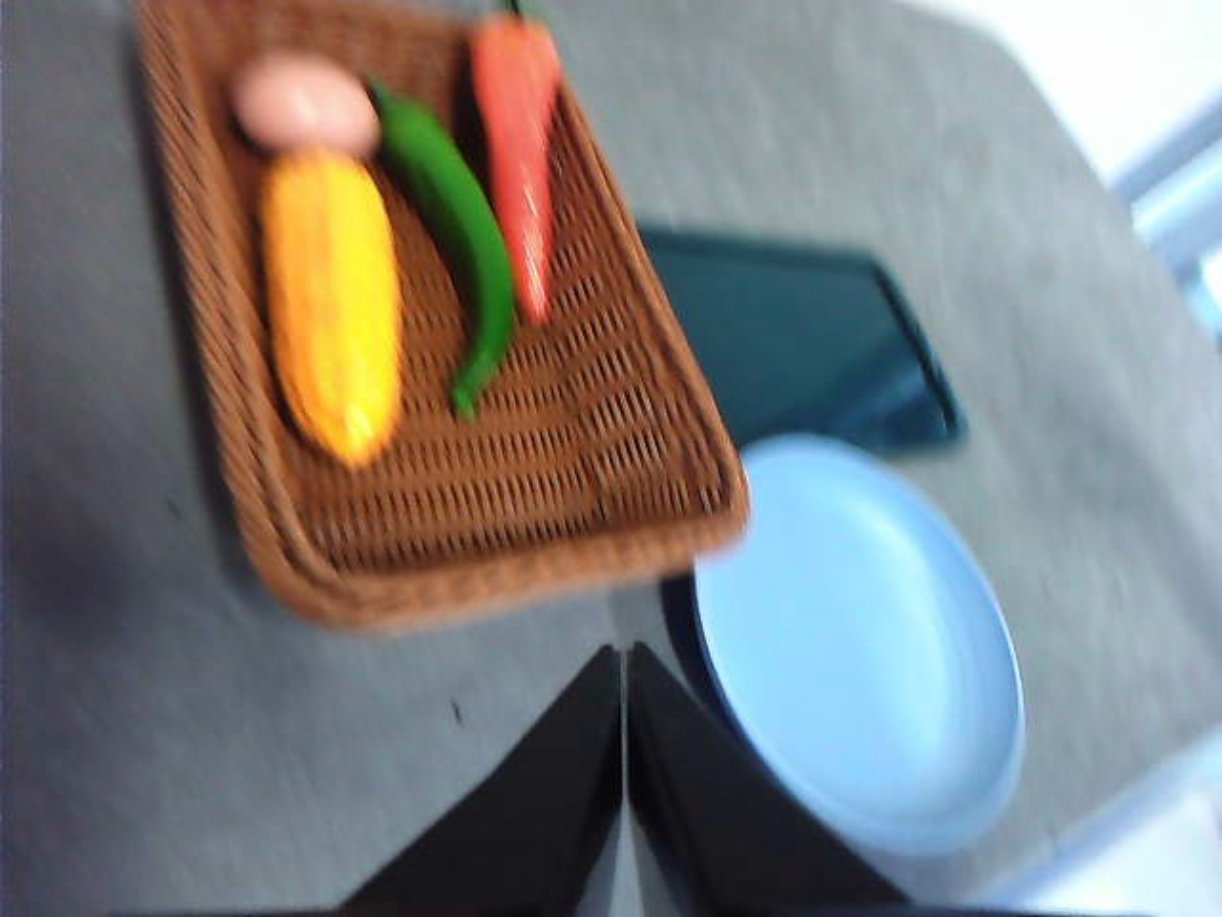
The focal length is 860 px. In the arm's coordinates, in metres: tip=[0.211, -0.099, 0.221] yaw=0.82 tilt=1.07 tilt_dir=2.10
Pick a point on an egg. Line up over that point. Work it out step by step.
Egg: pixel (302, 100)
Going straight down, the gripper lands at: (327, 910)
Gap right in the picture ≈ -0.080 m
Gap up in the picture ≈ 0.291 m
Picture right, in the arm's axes = (cos(yaw), sin(yaw)) = (cos(0.82), sin(0.82)) = (0.682, 0.731)
Picture up, in the arm's axes = (-sin(yaw), cos(yaw)) = (-0.731, 0.682)
Move = gap right × picture right + gap up × picture up = -0.080 × (0.682, 0.731) + 0.291 × (-0.731, 0.682) = (-0.267, 0.140) m
Target = tip + move = (0.211, -0.099) + (-0.267, 0.140) = (-0.056, 0.041) m
Distance to move = √((-0.267)² + 0.140²) = 0.301 m
Already lined up (within 0.02 m)? 0.301 ≥ 0.02, so no
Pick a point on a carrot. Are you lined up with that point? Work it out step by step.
Carrot: pixel (518, 136)
Going straight down, the gripper lands at: (327, 910)
Gap right in the picture ≈ 0.011 m
Gap up in the picture ≈ 0.315 m
Picture right, in the arm's axes = (cos(yaw), sin(yaw)) = (cos(0.82), sin(0.82)) = (0.682, 0.731)
Picture up, in the arm's axes = (-sin(yaw), cos(yaw)) = (-0.731, 0.682)
Move = gap right × picture right + gap up × picture up = 0.011 × (0.682, 0.731) + 0.315 × (-0.731, 0.682) = (-0.223, 0.223) m
Target = tip + move = (0.211, -0.099) + (-0.223, 0.223) = (-0.012, 0.124) m
Distance to move = √((-0.223)² + 0.223²) = 0.315 m
Lined up (within 0.02 m)? 0.315 ≥ 0.02, so no
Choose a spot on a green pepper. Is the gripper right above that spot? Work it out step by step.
Green pepper: pixel (457, 220)
Going straight down, the gripper lands at: (327, 910)
Gap right in the picture ≈ -0.006 m, after correcting for the viewing angle (in raw pixels, the point is right of the landing spot)
Gap up in the picture ≈ 0.272 m
Picture right, in the arm's axes = (cos(yaw), sin(yaw)) = (cos(0.82), sin(0.82)) = (0.682, 0.731)
Picture up, in the arm's axes = (-sin(yaw), cos(yaw)) = (-0.731, 0.682)
Move = gap right × picture right + gap up × picture up = -0.006 × (0.682, 0.731) + 0.272 × (-0.731, 0.682) = (-0.203, 0.181) m
Target = tip + move = (0.211, -0.099) + (-0.203, 0.181) = (0.008, 0.082) m
Distance to move = √((-0.203)² + 0.181²) = 0.272 m
Lined up (within 0.02 m)? 0.272 ≥ 0.02, so no
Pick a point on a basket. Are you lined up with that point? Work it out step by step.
Basket: pixel (573, 461)
Going straight down, the gripper lands at: (327, 910)
Gap right in the picture ≈ 0.070 m
Gap up in the picture ≈ 0.184 m
Picture right, in the arm's axes = (cos(yaw), sin(yaw)) = (cos(0.82), sin(0.82)) = (0.682, 0.731)
Picture up, in the arm's axes = (-sin(yaw), cos(yaw)) = (-0.731, 0.682)
Move = gap right × picture right + gap up × picture up = 0.070 × (0.682, 0.731) + 0.184 × (-0.731, 0.682) = (-0.087, 0.177) m
Target = tip + move = (0.211, -0.099) + (-0.087, 0.177) = (0.124, 0.078) m
Distance to move = √((-0.087)² + 0.177²) = 0.197 m
Lined up (within 0.02 m)? 0.197 ≥ 0.02, so no
